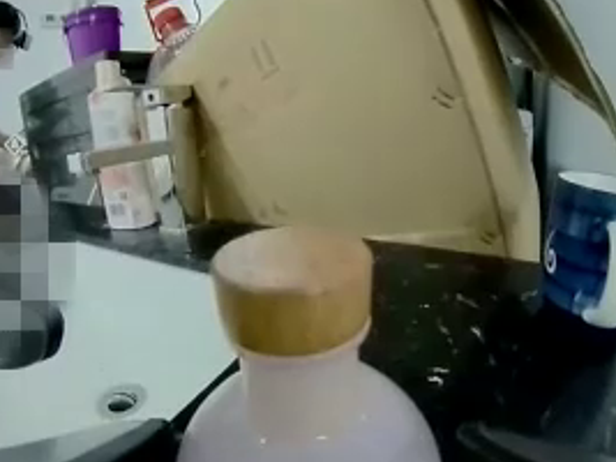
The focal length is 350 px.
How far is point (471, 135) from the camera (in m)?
0.252
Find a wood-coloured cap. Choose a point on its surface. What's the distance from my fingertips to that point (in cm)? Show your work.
Where the fingertips would meet: at (289, 417), depth ≈ 10.7 cm
Wood-coloured cap: at (289, 282), depth ≈ 4.9 cm
Forward = object depth - fingertip depth = 4.9 - 10.7 = -5.8 cm
Right of the fingertips ≈ 0.4 cm
Down from the fingertips ≈ -4.9 cm
Straight-line distance = sqrt(forward^2 + right^2 + down^2) = sqrt((-5.8)^2 + 0.4^2 + (-4.9)^2) = 7.6 cm
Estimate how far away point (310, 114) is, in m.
0.309
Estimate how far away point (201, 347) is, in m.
0.222
